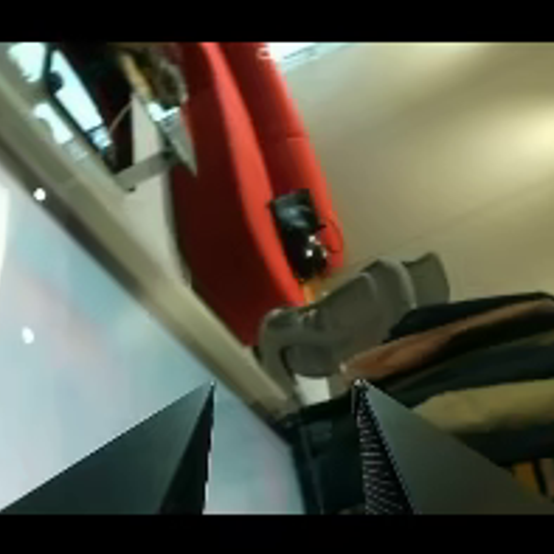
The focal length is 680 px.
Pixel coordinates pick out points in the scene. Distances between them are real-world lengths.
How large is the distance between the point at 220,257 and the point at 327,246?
0.58 metres

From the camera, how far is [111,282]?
716 mm

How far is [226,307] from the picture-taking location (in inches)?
102.99

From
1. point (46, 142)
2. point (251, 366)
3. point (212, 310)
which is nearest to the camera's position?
point (46, 142)

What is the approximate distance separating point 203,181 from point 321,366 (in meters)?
0.97

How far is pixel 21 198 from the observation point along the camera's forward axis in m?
0.61

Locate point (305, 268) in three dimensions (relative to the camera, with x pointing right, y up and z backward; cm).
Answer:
(11.7, 3.5, -281.6)

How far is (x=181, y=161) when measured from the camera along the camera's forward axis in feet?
7.80

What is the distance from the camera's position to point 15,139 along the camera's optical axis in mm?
628

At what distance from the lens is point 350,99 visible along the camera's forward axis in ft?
11.54

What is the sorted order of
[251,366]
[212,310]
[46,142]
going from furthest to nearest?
1. [212,310]
2. [251,366]
3. [46,142]

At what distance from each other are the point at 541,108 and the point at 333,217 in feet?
3.46

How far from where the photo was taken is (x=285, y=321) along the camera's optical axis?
2294 mm

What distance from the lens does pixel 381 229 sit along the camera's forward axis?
3.02 metres

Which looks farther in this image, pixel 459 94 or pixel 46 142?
pixel 459 94

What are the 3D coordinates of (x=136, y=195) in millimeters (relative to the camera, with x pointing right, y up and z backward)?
(-510, 296, -2446)

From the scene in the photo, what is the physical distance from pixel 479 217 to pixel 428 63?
1.03 metres

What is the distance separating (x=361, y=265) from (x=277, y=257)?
0.48 metres

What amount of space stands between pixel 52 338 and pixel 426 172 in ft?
8.93

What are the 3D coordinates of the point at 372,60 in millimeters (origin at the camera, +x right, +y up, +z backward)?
(508, 1153, -3610)

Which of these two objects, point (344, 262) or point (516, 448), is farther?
point (344, 262)

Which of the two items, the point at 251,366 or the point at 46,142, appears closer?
the point at 46,142

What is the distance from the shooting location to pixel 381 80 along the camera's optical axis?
3512 millimetres
